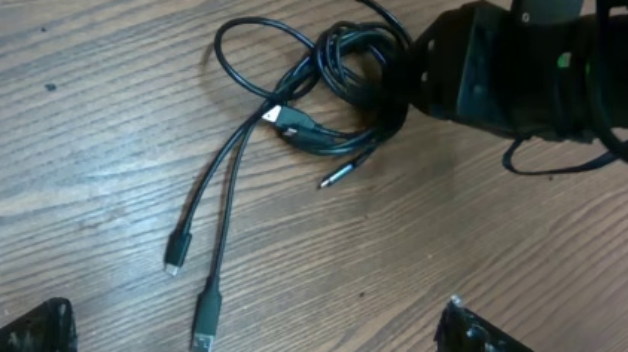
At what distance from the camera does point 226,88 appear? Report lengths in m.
About 0.347 m.
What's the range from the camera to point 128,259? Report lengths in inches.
Roughly 11.7 in from the viewpoint.
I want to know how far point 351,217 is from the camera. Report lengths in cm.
Close to 37.4 cm.
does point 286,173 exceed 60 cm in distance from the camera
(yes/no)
no
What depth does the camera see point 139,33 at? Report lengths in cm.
Looks like 32.5 cm.
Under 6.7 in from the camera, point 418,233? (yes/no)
no
